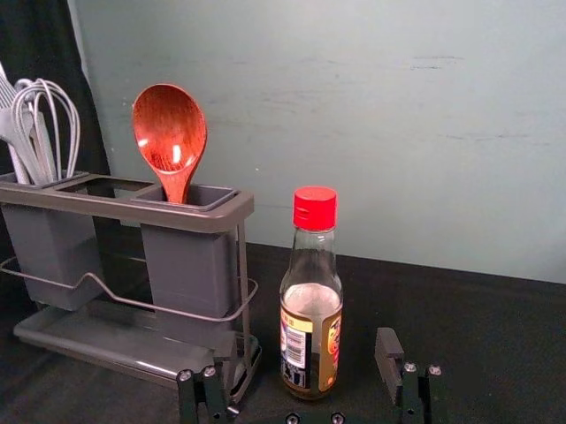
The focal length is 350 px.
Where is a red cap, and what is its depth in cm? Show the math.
Position in the image: (315, 202)
Opposite edges: (314, 186), (314, 230)
Size in the image = 230 - 186 = 44 px
Physical size ≈ 3.0 cm
Distance from the camera = focal length · physical size / size in the image = 350 · 3.0 / 44 = 23.9 cm
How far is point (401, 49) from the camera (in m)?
0.663
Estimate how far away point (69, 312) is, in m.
0.372
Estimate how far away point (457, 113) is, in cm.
67.6
